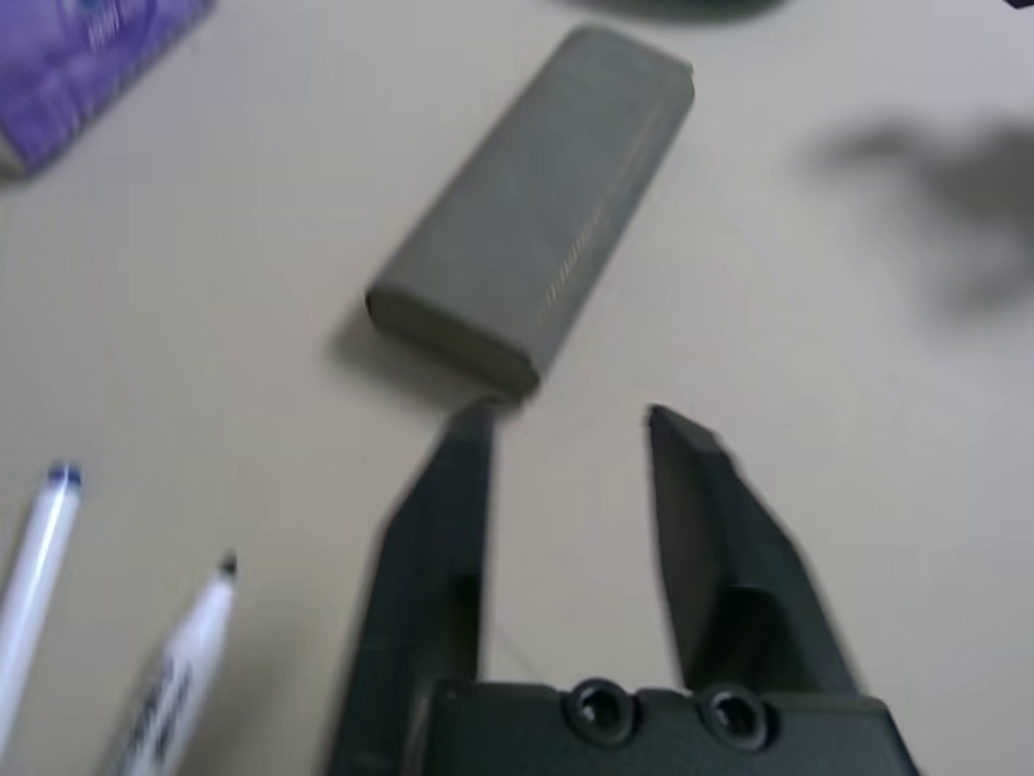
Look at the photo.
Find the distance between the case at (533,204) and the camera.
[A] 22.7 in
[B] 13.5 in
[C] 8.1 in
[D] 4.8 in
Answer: [C]
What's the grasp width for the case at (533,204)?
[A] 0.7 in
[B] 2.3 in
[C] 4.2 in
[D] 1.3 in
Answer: [B]
